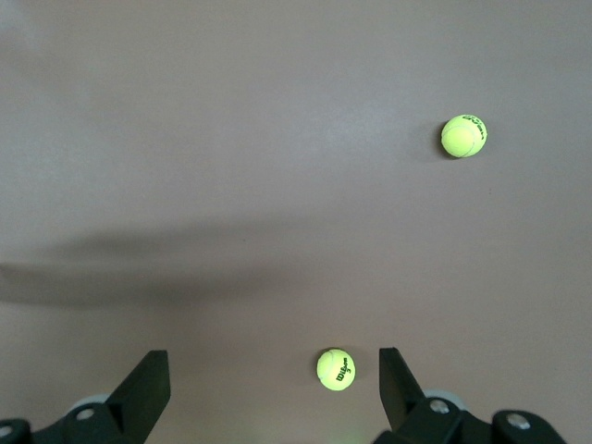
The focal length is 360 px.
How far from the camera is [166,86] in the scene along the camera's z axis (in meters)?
0.596

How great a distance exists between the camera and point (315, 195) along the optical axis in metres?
0.622

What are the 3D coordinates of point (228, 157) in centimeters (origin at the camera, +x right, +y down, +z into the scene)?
(-12.0, -11.3, 61.3)

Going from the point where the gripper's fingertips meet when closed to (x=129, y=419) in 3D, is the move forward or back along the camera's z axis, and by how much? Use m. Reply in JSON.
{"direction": "back", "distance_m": 0.044}

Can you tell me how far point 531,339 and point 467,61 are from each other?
512 millimetres

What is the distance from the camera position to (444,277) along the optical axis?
64.1 centimetres

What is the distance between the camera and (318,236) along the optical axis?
63.3 cm

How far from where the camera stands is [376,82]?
591mm

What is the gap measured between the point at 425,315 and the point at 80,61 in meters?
0.745

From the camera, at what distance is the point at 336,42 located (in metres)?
0.582

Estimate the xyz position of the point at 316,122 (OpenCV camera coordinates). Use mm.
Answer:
(32, -170, 602)

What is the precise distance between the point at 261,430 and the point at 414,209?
515 millimetres

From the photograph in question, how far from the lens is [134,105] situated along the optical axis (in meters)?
0.602

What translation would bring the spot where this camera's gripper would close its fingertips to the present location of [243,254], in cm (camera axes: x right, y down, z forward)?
(-8.6, -0.4, 47.6)

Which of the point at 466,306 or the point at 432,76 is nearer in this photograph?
the point at 432,76

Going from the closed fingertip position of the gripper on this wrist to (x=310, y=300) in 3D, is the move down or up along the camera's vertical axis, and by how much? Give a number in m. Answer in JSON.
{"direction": "down", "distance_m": 0.080}

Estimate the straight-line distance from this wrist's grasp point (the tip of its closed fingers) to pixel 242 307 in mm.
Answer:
509

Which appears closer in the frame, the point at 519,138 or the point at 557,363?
the point at 519,138

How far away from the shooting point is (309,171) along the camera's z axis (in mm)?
615

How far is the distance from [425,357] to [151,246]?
545 mm

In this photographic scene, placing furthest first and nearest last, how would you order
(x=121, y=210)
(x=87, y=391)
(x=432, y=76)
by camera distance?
(x=87, y=391) > (x=121, y=210) > (x=432, y=76)

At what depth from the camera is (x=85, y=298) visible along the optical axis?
0.657 meters

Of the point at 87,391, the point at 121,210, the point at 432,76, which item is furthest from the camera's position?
the point at 87,391

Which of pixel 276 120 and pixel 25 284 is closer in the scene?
pixel 276 120

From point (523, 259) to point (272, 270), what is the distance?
1.470ft

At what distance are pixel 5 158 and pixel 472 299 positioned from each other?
865 millimetres

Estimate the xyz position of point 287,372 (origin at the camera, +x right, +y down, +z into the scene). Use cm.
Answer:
(-2.0, 28.1, 67.5)
